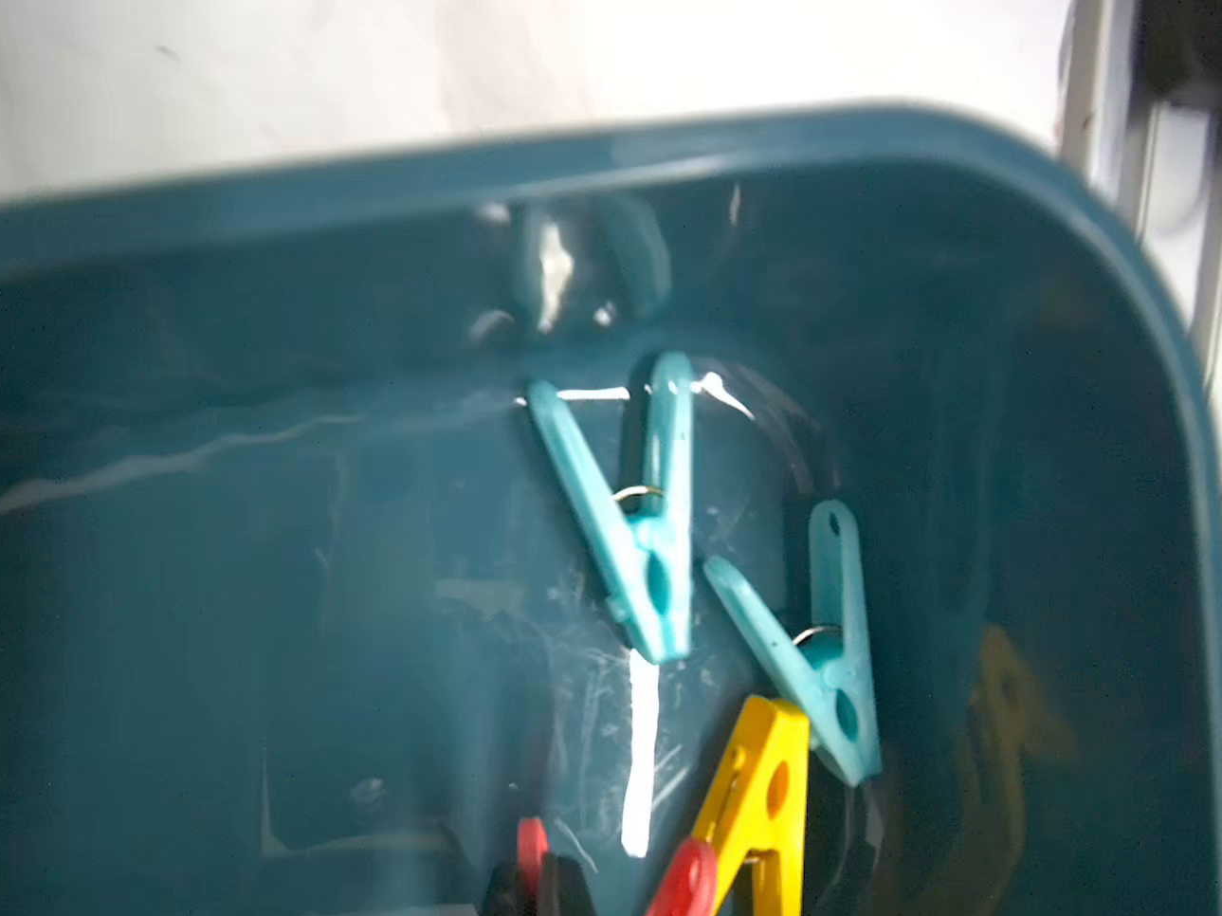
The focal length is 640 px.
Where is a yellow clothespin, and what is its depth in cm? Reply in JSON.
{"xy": [750, 821], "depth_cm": 13.1}
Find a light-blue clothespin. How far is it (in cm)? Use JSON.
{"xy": [642, 544], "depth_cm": 12.2}
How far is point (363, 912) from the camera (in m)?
0.124
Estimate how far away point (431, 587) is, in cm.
11.9
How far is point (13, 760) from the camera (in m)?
0.107
